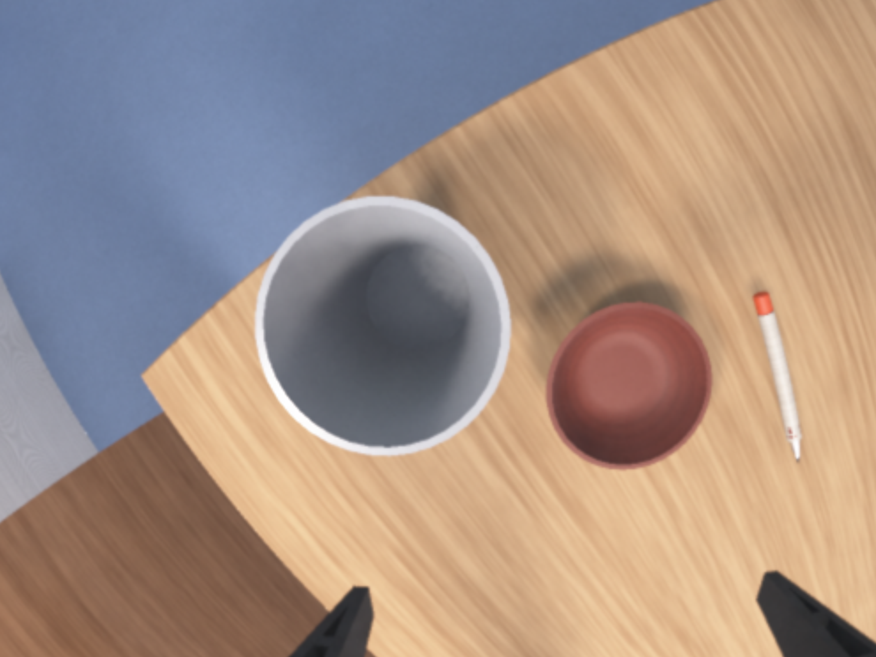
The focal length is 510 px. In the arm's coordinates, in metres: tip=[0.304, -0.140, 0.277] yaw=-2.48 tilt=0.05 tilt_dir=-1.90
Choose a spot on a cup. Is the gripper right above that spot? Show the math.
Cup: at (383, 326)
Going straight down, the gripper lands at: (518, 378)
Gap right in the image ≈ -0.074 m
Gap up in the image ≈ 0.031 m
Image right, in the arm's axes = (cos(yaw), sin(yaw)) = (cos(-2.48), sin(-2.48)) = (-0.789, -0.614)
Image up, in the arm's axes = (-sin(yaw), cos(yaw)) = (0.614, -0.789)
Move = gap right × image right + gap up × image up = -0.074 × (-0.789, -0.614) + 0.031 × (0.614, -0.789) = (0.077, 0.021) m
Goal = tip + move = (0.304, -0.140) + (0.077, 0.021) = (0.381, -0.119) m
Length of the move = √(0.077² + 0.021²) = 0.080 m
Lined up (within 0.02 m)? 0.080 ≥ 0.02, so no
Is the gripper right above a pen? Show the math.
Pen: at (779, 369)
Going straight down, the gripper lands at: (518, 378)
Gap right in the image ≈ 0.159 m
Gap up in the image ≈ 0.007 m
Image right, in the arm's axes = (cos(yaw), sin(yaw)) = (cos(-2.48), sin(-2.48)) = (-0.789, -0.614)
Image up, in the arm's axes = (-sin(yaw), cos(yaw)) = (0.614, -0.789)
Move = gap right × image right + gap up × image up = 0.159 × (-0.789, -0.614) + 0.007 × (0.614, -0.789) = (-0.121, -0.103) m
Goal = tip + move = (0.304, -0.140) + (-0.121, -0.103) = (0.183, -0.243) m
Length of the move = √((-0.121)² + (-0.103)²) = 0.159 m
Lined up (within 0.02 m)? 0.159 ≥ 0.02, so no
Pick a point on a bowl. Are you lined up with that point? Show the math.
Bowl: at (629, 386)
Going straight down, the gripper lands at: (518, 378)
Gap right in the image ≈ 0.063 m
Gap up in the image ≈ -0.004 m
Image right, in the arm's axes = (cos(yaw), sin(yaw)) = (cos(-2.48), sin(-2.48)) = (-0.789, -0.614)
Image up, in the arm's axes = (-sin(yaw), cos(yaw)) = (0.614, -0.789)
Move = gap right × image right + gap up × image up = 0.063 × (-0.789, -0.614) + (-0.004) × (0.614, -0.789) = (-0.052, -0.036) m
Goal = tip + move = (0.304, -0.140) + (-0.052, -0.036) = (0.252, -0.176) m
Length of the move = √((-0.052)² + (-0.036)²) = 0.063 m
Lined up (within 0.02 m)? 0.063 ≥ 0.02, so no
